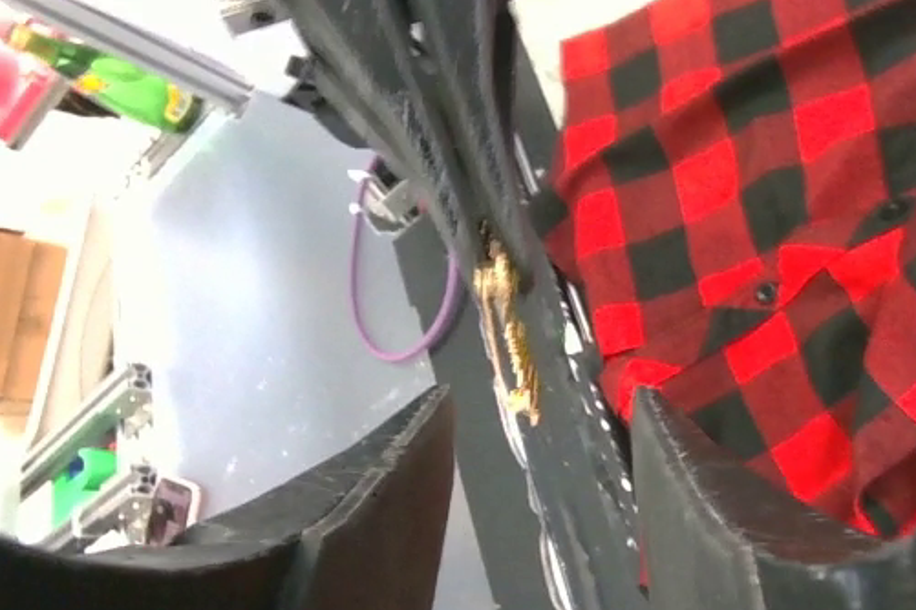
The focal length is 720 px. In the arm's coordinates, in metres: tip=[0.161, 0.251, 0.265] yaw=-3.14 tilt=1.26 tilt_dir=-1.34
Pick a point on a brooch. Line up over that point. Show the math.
Brooch: at (518, 364)
Where the gripper would land: (853, 482)
Error right in the image ≈ -0.003 m
Error up in the image ≈ 0.007 m
Image right, in the arm's axes = (cos(yaw), sin(yaw)) = (cos(-3.14), sin(-3.14)) = (-1.000, -0.002)
Image up, in the arm's axes = (-sin(yaw), cos(yaw)) = (0.002, -1.000)
Move = error right × image right + error up × image up = -0.003 × (-1.000, -0.002) + 0.007 × (0.002, -1.000) = (0.003, -0.007) m
Goal = tip + move = (0.161, 0.251) + (0.003, -0.007) = (0.164, 0.244) m
Distance to move = √(0.003² + (-0.007)²) = 0.008 m
Lined up already (within 0.02 m)? 0.008 < 0.02, so yes
